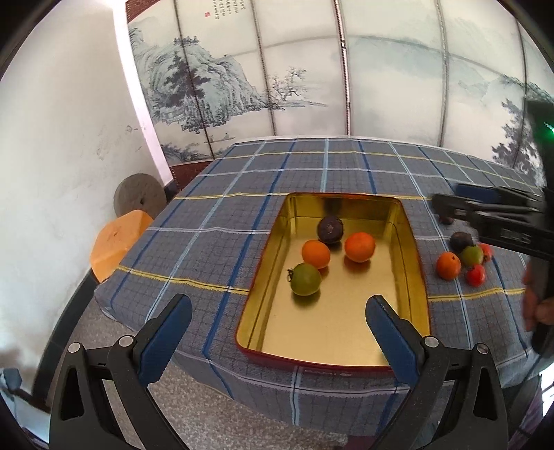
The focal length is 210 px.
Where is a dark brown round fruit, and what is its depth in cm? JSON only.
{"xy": [329, 227], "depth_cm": 28.4}
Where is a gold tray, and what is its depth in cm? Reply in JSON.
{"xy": [322, 330], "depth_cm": 20.7}
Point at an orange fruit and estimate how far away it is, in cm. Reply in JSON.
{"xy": [360, 244], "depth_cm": 24.8}
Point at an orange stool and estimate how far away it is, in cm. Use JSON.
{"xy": [120, 235], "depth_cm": 68.5}
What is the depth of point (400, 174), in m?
0.419
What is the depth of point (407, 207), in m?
0.332
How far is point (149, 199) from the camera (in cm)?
143.5
